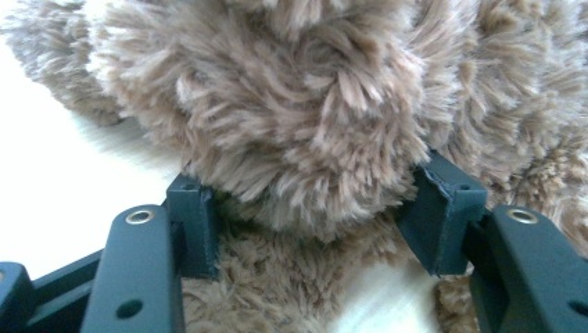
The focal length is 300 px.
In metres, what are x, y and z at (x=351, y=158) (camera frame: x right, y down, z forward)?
(0.014, -0.002, 0.076)

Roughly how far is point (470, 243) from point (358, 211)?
2.9 centimetres

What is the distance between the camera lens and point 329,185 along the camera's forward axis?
0.257ft

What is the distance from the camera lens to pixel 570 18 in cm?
8.8

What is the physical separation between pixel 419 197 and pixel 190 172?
0.064m

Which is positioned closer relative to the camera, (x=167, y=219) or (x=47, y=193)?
(x=167, y=219)

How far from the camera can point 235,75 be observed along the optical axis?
0.073m

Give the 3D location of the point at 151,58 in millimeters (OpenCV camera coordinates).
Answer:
(-35, -27, 74)

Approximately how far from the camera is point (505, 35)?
0.085 meters

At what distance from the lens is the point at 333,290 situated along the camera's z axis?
0.099 meters

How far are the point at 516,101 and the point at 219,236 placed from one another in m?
0.101

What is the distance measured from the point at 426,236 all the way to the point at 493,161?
1.69 inches

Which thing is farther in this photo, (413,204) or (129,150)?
(129,150)

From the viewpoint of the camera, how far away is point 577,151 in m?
0.101

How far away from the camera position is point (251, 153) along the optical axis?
0.079m

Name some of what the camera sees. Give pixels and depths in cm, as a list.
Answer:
- plush bear [291, 118]: 7.3 cm

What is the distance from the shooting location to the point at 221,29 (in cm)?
6.9

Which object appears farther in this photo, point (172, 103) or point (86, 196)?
point (86, 196)
